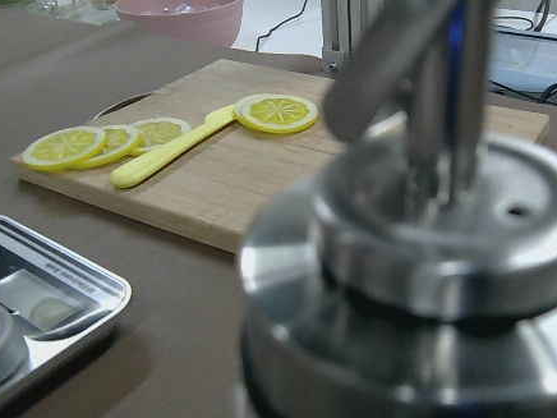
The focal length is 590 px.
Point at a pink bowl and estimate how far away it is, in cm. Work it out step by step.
Position in the image: (211, 17)
Edges: (115, 7), (240, 17)
Size in the image = sqrt((240 - 115)^2 + (17 - 7)^2) = 125 px
Real size: about 19.2 cm
Distance from the camera = focal length * real size / size in the image = 590 * 19.2 / 125 = 90.6 cm
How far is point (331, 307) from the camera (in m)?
0.162
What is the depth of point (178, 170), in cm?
40.1
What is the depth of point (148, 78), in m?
0.601
